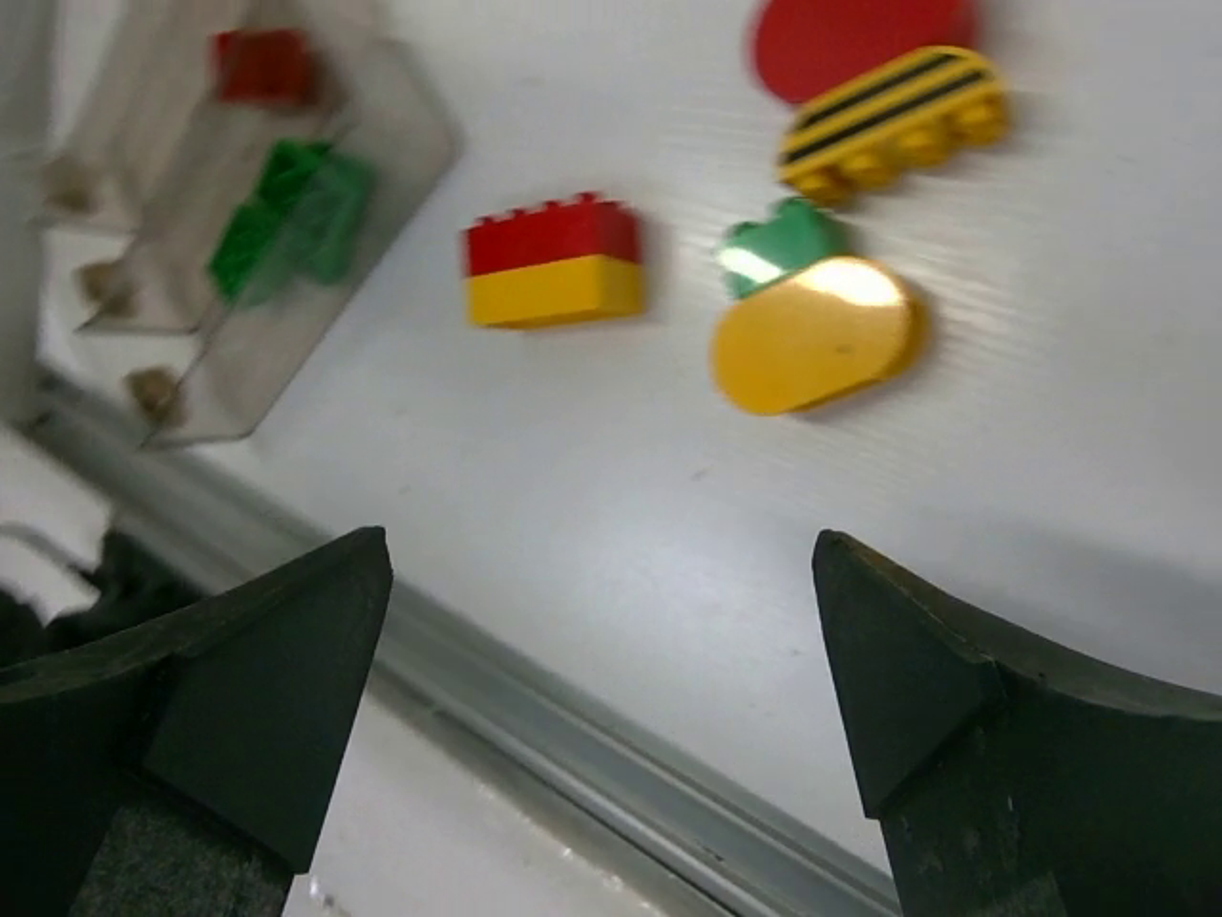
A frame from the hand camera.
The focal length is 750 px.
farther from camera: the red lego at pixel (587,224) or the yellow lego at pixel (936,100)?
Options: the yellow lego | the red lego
the red lego
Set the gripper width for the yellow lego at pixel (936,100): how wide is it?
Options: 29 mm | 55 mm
29 mm
